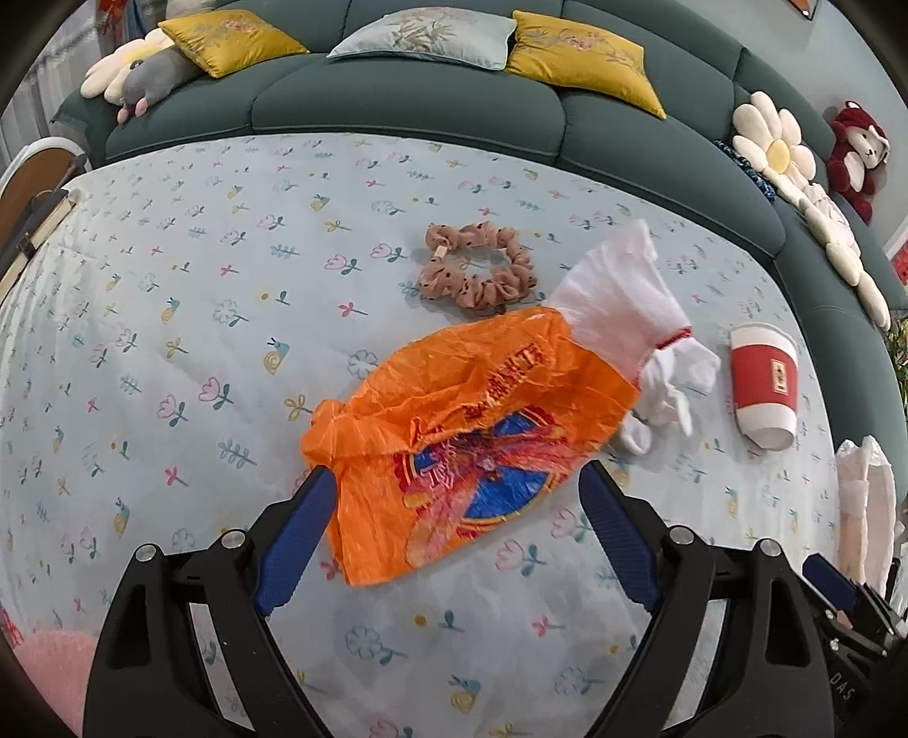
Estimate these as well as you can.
**Question:** will need to grip the brown dotted scrunchie, how wide is it
Use cm.
**Answer:** 6.7

**Question:** Which sits further from the lens, the brown dotted scrunchie or the crumpled orange plastic bag?
**Answer:** brown dotted scrunchie

**Question:** Which one is farther, camera-wise: the dark green sofa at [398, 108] or the flowered light-blue cloth?
**Answer:** dark green sofa

